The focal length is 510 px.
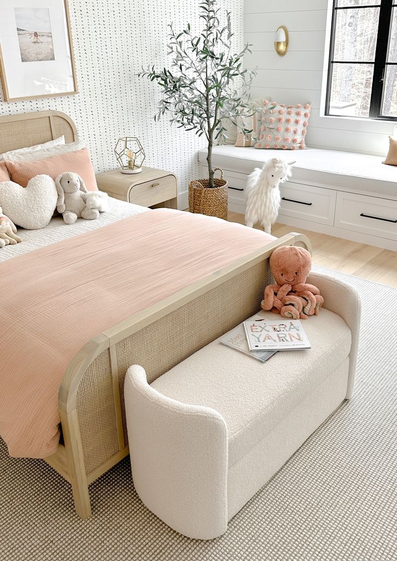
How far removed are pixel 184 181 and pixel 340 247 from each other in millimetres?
1536

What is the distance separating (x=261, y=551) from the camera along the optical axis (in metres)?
1.66

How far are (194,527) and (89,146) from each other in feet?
9.17

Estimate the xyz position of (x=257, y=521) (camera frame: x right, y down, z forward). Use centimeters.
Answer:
(20, 83, 176)

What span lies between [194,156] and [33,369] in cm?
333

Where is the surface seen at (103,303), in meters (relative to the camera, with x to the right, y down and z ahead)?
(-0.35, 0.09, 1.92)

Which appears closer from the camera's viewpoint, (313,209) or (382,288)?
(382,288)

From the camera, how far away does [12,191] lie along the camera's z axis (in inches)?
107

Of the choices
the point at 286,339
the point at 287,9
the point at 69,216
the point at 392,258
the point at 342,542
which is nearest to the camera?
the point at 342,542

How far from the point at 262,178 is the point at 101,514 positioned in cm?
262

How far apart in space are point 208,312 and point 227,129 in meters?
3.24

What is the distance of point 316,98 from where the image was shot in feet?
14.8

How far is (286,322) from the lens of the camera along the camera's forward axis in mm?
2145

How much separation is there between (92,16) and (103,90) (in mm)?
467

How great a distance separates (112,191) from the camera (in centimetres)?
357

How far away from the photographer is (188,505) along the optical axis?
1.60m

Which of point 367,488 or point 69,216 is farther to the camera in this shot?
point 69,216

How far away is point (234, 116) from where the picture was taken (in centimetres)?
402

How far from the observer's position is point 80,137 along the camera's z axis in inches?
141

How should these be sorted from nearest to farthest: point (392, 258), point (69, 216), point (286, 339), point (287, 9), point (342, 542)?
point (342, 542), point (286, 339), point (69, 216), point (392, 258), point (287, 9)

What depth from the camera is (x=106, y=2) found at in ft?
11.4

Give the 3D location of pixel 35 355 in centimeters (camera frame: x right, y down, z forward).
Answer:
(-54, 25, 170)

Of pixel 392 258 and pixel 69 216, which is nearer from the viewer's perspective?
pixel 69 216
